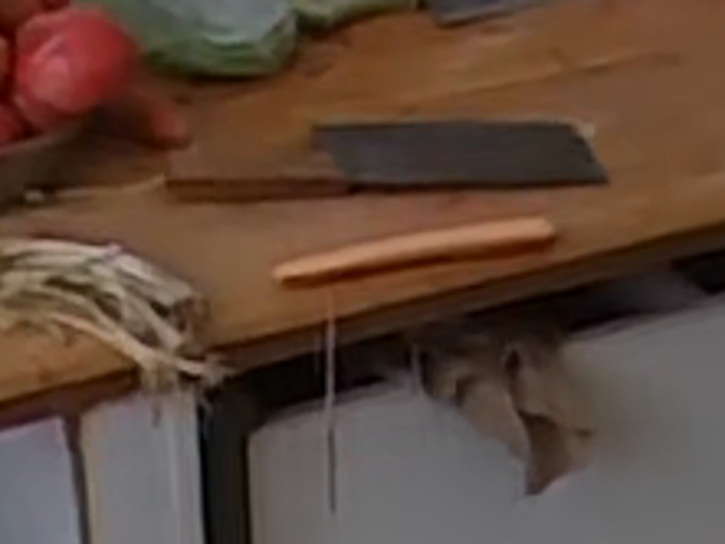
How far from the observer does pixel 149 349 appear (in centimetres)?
123.3

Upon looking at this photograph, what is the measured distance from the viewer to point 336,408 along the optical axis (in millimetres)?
1449

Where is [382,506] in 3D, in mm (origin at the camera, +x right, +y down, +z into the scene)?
(15, 182, 1537)

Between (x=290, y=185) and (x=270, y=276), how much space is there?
0.139 meters

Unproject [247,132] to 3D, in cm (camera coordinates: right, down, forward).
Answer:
(-8.5, -10.5, 151.8)

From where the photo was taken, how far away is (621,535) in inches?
64.85

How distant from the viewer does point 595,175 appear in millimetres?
1498

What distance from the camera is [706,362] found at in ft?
5.178

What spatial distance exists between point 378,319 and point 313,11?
51.9 cm

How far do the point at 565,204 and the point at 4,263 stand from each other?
15.58 inches

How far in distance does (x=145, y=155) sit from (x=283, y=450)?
0.234 meters

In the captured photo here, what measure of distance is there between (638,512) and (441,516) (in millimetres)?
187

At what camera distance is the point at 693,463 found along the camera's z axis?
1640 millimetres

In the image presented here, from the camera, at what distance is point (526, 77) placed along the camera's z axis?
5.471ft

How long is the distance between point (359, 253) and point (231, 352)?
138 mm

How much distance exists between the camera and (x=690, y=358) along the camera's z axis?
1.566 m

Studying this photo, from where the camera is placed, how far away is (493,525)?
1594mm

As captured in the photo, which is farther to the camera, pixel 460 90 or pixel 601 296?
pixel 460 90

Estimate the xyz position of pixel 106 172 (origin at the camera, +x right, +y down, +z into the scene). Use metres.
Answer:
(-0.178, -0.070, 1.425)
